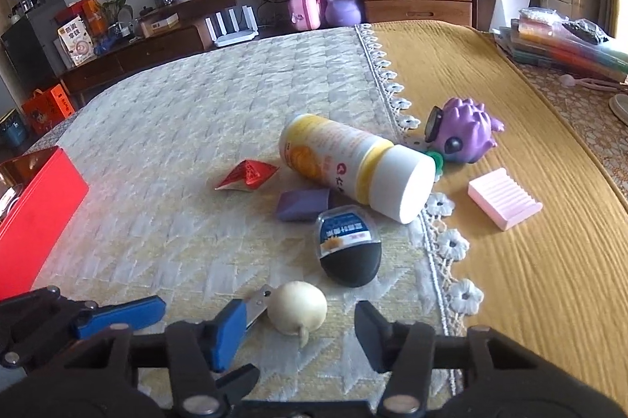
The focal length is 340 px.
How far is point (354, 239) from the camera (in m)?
0.194
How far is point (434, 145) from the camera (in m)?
0.234
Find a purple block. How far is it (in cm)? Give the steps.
Location: (303, 204)
Edge pixels: (302, 189), (302, 221)
Size in pixels = 221 - 189 = 32 px
Physical size ≈ 2.2 cm
Depth = focal length × physical size / size in pixels = 340 × 2.2 / 32 = 23.4 cm
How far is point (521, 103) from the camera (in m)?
0.287
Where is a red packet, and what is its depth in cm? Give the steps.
Location: (248, 175)
Edge pixels: (236, 165), (256, 189)
Size in pixels = √((256 - 236)² + (189 - 165)²) = 31 px
Physical size ≈ 2.4 cm
Depth = focal length × physical size / size in pixels = 340 × 2.4 / 31 = 26.3 cm
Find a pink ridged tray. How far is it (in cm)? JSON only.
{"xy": [504, 198], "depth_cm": 20.7}
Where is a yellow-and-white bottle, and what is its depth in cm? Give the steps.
Location: (356, 165)
Edge pixels: (342, 193), (369, 133)
Size in pixels = √((369 - 342)² + (193 - 133)²) = 66 px
Physical size ≈ 4.2 cm
Depth = focal length × physical size / size in pixels = 340 × 4.2 / 66 = 21.6 cm
